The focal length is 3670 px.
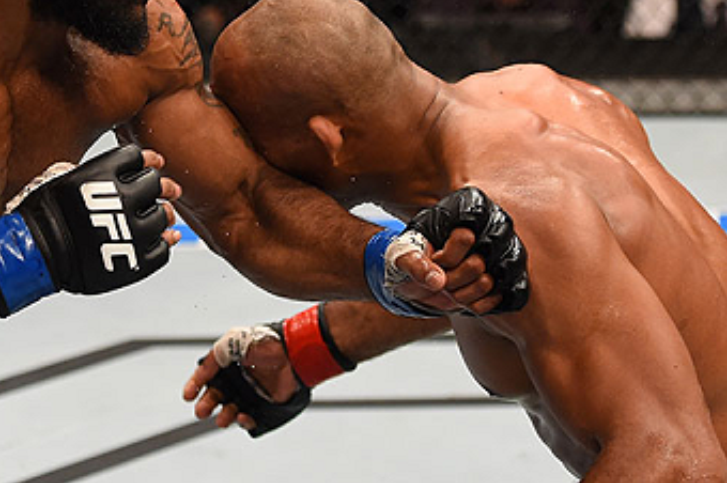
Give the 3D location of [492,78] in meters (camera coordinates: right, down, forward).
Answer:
(0.16, -0.20, 4.42)

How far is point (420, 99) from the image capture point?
13.7 feet

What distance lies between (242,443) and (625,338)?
2.67 m

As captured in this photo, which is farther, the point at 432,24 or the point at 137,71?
the point at 432,24

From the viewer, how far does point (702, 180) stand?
30.2ft

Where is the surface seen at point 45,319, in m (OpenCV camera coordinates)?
(-0.65, 0.16, 7.46)

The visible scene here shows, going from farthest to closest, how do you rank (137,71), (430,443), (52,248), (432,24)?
(432,24) → (430,443) → (137,71) → (52,248)

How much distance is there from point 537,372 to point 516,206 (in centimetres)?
17

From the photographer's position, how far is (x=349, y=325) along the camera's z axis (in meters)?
4.58

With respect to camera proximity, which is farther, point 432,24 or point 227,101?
point 432,24

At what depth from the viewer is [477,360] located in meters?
4.15

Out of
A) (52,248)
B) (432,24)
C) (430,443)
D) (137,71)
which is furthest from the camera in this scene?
(432,24)

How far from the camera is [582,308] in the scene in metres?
3.61

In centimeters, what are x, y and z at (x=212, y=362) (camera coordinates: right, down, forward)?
(-19, 15, 462)

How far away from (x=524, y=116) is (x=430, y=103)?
0.17 meters

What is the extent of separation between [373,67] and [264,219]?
0.33 meters

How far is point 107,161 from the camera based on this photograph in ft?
11.6

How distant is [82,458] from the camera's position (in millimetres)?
6110

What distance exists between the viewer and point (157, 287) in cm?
789

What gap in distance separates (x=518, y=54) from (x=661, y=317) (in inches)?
282

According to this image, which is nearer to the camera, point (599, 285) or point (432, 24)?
point (599, 285)

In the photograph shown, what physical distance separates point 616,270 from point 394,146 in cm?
61

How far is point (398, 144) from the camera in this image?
4.20 meters
